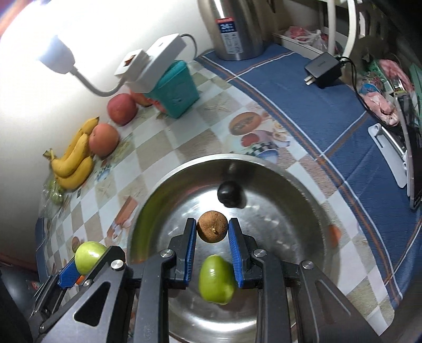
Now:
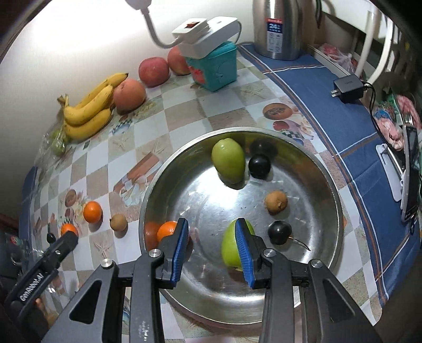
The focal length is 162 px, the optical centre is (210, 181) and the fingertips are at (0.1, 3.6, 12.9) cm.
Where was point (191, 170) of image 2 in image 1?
[165, 209]
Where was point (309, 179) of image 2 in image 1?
[285, 199]
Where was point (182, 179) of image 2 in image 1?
[159, 219]
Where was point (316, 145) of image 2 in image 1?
[293, 152]
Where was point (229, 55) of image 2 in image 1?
[181, 76]
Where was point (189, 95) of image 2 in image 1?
[156, 127]
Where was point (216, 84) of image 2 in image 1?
[177, 110]
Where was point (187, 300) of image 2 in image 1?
[180, 330]
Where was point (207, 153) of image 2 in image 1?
[177, 190]
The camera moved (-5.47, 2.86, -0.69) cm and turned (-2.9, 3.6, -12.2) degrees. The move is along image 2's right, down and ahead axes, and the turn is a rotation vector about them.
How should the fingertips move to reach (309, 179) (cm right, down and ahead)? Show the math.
In image 1: (285, 199)
Lens distortion: too large to triangulate
Depth by eye ≈ 17.3 cm
Right of the camera ≈ 12.2 cm
Down from the camera ≈ -0.2 cm
Offset = (right, down, depth) − fingertips = (12.2, -0.2, 17.3) − (0.1, 3.6, 12.9) = (12.1, -3.8, 4.4) cm
Is that point where the fingertips would close? no
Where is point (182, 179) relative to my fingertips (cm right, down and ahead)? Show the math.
In image 1: (159, 219)
Lens distortion: too large to triangulate
Depth by eye ≈ 20.8 cm
Right of the camera = (x − centre x) × depth ÷ focal length = (182 − 210) × 20.8 ÷ 162 = -3.6 cm
Down from the camera = (y − centre y) × depth ÷ focal length = (179 − 181) × 20.8 ÷ 162 = -0.3 cm
Offset = (right, down, depth) − fingertips = (-3.6, -0.3, 20.8) − (0.1, 3.6, 12.9) = (-3.7, -3.9, 7.9) cm
Is that point where the fingertips would close? no
